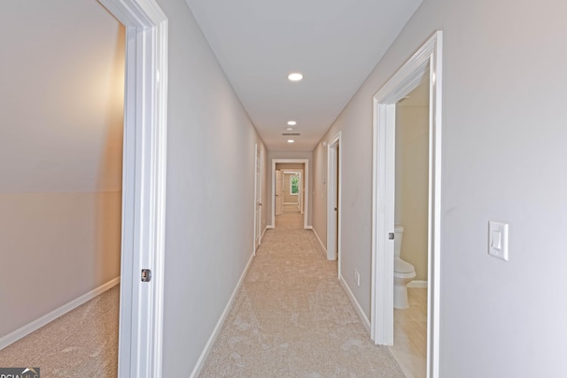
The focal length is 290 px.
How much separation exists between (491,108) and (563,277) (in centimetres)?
58

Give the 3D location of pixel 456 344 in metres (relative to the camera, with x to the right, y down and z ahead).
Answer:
(0.73, 0.66, 1.26)

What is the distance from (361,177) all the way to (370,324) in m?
1.31

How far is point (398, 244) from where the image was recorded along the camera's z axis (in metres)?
3.33

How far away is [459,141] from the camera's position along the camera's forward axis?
1.25m

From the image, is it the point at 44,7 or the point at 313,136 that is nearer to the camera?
the point at 44,7

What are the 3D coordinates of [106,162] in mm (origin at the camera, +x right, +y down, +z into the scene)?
(-1679, -249, 2775)

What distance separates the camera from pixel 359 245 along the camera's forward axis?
2.97 meters

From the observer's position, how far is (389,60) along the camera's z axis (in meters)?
2.16

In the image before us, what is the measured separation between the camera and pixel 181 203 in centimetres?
163

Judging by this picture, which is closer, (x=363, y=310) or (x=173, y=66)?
(x=173, y=66)

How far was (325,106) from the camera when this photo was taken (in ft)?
12.3

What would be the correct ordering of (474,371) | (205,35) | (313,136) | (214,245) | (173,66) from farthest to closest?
(313,136) → (214,245) → (205,35) → (173,66) → (474,371)

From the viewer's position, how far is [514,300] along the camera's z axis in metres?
0.94

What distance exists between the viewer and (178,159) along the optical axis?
1577 mm

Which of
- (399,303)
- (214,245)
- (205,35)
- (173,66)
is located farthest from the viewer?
(399,303)

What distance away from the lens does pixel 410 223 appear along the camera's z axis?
391 centimetres

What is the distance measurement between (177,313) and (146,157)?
2.86 feet

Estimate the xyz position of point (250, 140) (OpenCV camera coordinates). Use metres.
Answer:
(-0.52, -0.76, 4.62)

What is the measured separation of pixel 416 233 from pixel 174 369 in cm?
326

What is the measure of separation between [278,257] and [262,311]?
2.34 metres

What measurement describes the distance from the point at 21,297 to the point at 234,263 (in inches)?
73.3

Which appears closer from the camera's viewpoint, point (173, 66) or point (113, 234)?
point (173, 66)
